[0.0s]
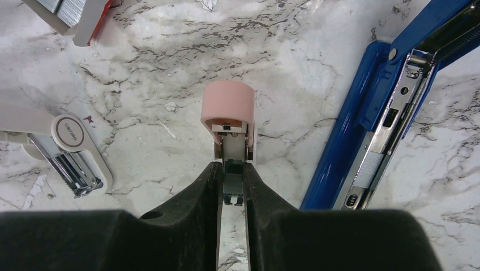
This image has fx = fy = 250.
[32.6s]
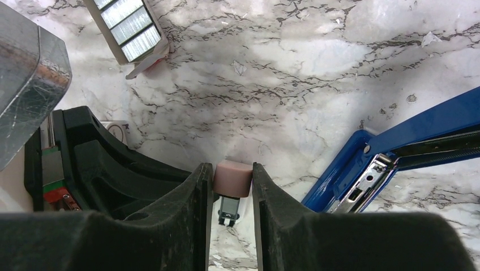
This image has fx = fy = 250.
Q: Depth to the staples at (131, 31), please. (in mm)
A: Somewhere near 179 millimetres.
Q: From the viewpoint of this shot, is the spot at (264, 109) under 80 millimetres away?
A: nope
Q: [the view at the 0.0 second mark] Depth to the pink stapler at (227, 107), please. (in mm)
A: Its depth is about 92 millimetres.
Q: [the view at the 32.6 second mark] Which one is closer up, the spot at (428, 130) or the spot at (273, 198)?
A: I'd say the spot at (273, 198).
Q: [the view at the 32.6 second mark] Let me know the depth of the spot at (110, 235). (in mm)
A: The camera is 38 millimetres from the spot at (110, 235).
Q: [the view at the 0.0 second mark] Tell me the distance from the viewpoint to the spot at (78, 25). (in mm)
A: Depth: 140 millimetres.
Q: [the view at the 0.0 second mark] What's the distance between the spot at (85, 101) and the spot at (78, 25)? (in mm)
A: roughly 51 millimetres
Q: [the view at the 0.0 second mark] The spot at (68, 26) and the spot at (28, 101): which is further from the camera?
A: I'd go with the spot at (28, 101).
